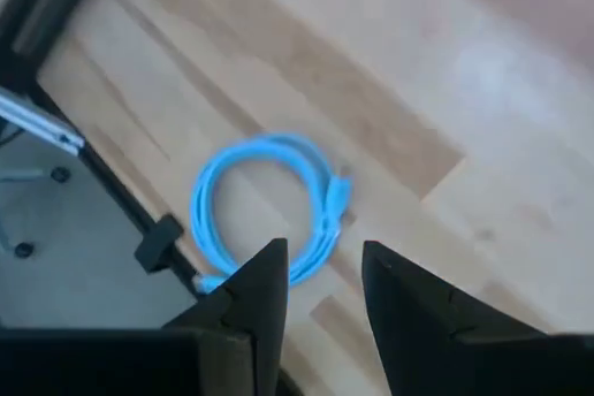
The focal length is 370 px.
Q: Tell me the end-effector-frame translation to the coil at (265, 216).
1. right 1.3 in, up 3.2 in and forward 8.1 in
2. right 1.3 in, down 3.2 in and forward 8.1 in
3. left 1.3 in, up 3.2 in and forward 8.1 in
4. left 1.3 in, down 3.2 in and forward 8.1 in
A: 4
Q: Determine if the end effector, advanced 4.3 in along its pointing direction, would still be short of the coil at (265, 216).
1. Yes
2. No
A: 1
